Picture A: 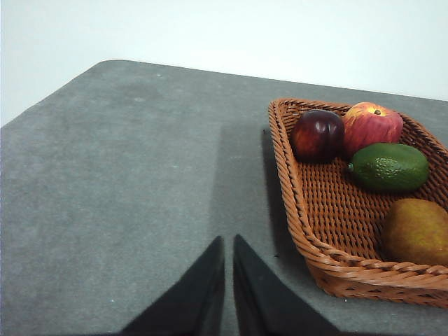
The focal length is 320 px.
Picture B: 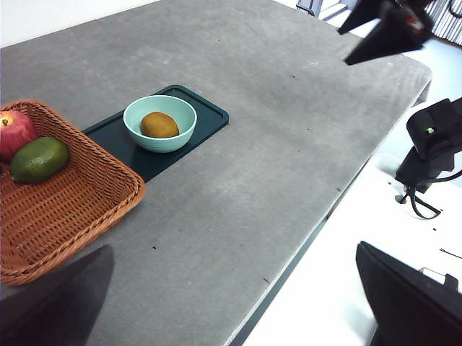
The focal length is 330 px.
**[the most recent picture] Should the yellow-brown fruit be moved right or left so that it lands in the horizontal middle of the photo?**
right

